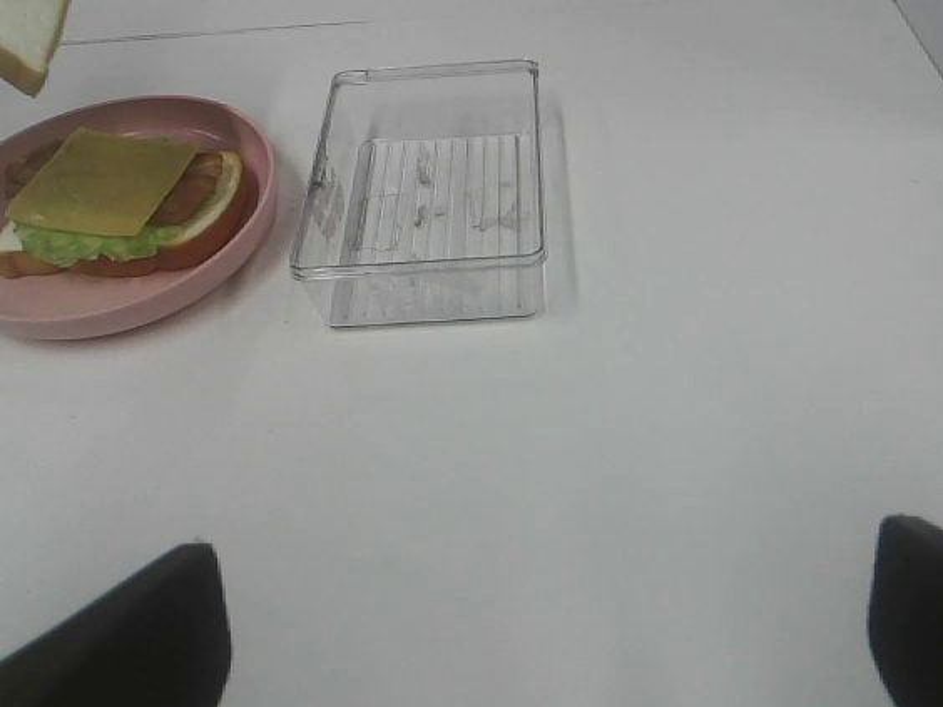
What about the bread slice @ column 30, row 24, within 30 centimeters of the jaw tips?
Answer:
no
